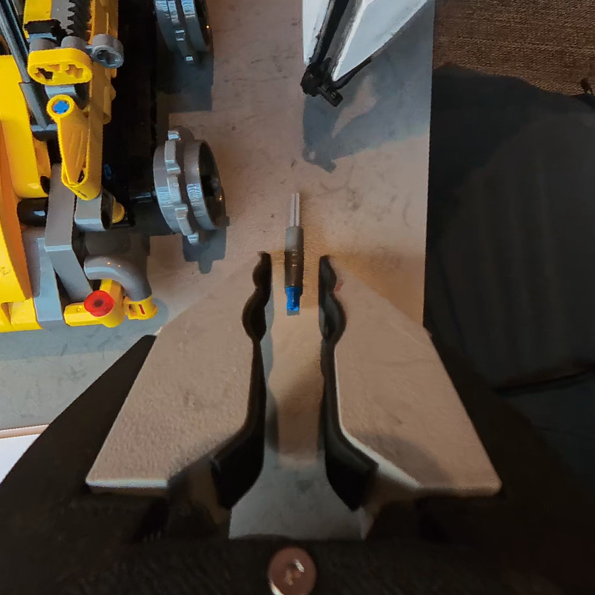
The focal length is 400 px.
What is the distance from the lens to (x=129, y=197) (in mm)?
138

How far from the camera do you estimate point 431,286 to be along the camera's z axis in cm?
27.8

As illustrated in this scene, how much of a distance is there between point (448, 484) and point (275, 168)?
135 millimetres

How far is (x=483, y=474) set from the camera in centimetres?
6.5

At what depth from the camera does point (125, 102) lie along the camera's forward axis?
0.465 ft

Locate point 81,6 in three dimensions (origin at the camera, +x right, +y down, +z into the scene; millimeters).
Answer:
(-65, -88, 119)

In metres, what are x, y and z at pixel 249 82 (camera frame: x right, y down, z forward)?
(-0.021, -0.095, 0.174)

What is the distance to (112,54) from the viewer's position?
10.6 centimetres

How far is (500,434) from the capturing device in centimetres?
7.2

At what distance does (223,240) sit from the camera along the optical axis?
0.157 metres

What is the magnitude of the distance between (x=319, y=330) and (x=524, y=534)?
97 mm

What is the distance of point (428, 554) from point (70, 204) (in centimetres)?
12.4

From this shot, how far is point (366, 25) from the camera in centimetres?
12.3

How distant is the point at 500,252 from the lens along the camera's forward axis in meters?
0.261

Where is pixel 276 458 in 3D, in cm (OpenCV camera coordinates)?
(-0.7, 5.6, 13.9)
